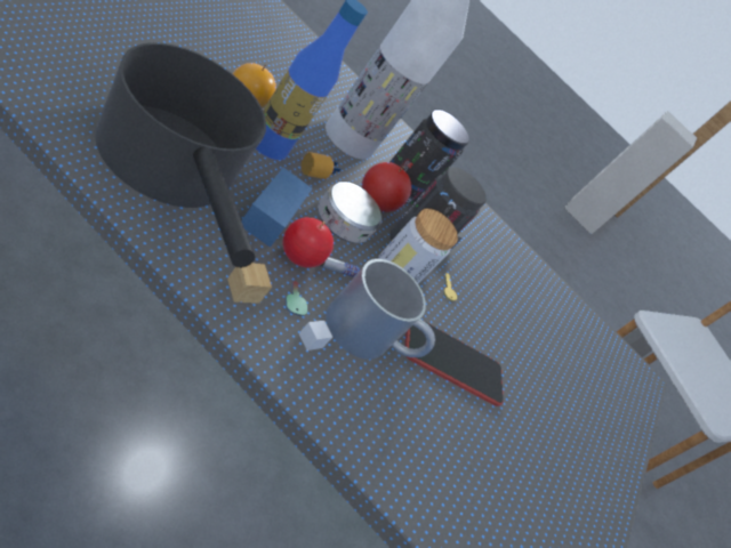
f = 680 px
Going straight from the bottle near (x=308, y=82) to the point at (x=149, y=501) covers 93.9 cm.
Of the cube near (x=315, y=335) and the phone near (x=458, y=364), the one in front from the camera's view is the cube.
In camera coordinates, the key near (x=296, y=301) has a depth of 77.1 cm.
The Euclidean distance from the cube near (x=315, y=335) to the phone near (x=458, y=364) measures 22.1 cm.
